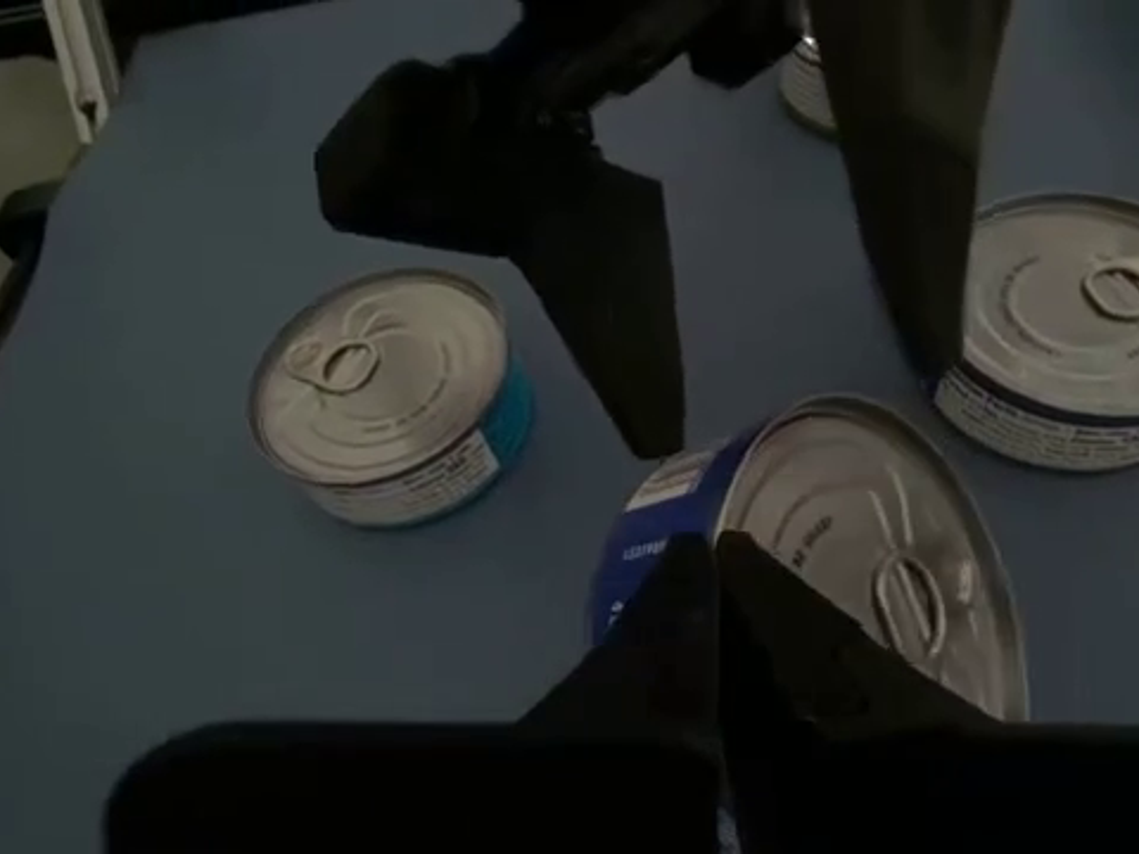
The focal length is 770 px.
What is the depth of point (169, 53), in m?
0.444
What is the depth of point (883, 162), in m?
0.110
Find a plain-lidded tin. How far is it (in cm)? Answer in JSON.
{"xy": [392, 392], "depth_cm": 23.7}
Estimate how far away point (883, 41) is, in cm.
10.7
